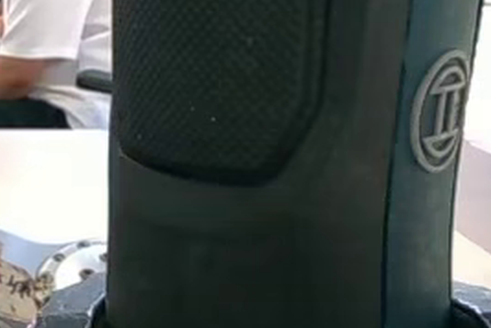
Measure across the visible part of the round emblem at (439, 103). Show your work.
True span ≈ 1.1 cm
Edges: (431, 172), (446, 53)
Span in the image = √((446 - 431)² + (172 - 53)²) = 120 px
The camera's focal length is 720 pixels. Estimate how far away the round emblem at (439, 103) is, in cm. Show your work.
Distance = focal length × true span / span in the image = 720 × 1.1 / 120 = 6.6 cm
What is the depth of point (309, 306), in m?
0.066
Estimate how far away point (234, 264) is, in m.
0.066
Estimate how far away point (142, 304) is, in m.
0.073
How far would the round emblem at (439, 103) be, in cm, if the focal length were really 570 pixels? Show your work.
Distance = focal length × true span / span in the image = 570 × 1.1 / 120 = 5.2 cm
